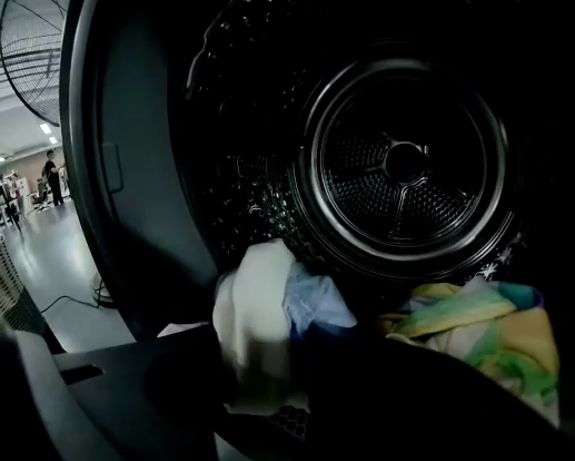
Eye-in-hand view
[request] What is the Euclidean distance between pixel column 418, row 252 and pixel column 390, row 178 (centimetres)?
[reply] about 19.9 centimetres
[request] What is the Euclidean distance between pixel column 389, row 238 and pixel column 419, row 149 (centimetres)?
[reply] about 23.3 centimetres
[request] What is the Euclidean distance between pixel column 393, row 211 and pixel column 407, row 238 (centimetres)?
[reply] about 8.3 centimetres
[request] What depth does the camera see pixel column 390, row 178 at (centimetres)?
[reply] about 38.0 centimetres
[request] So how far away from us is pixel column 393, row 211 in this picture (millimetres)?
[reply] about 401 millimetres
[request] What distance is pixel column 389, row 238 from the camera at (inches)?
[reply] about 16.5 inches
